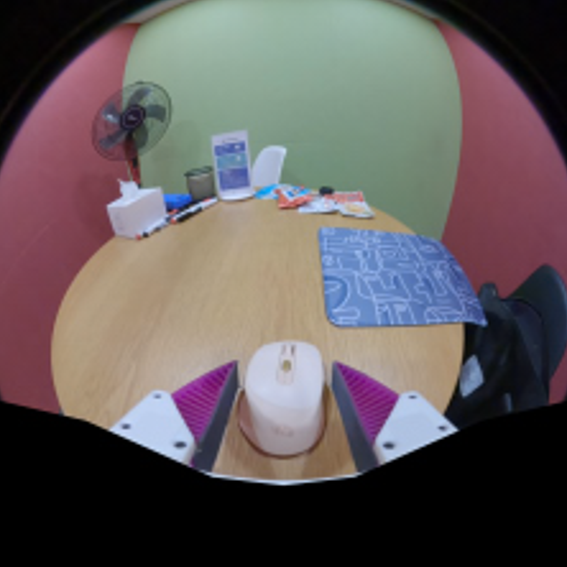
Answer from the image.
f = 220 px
Along the viewing direction, how far away is point 312,300? Answer: 11.3 in
what depth is point 100,226 at Answer: 41.7 in
How distant is point 312,300 from point 274,149? Answer: 36.8 in
In this picture, how far from the camera is point 404,139? Answer: 40.2 in
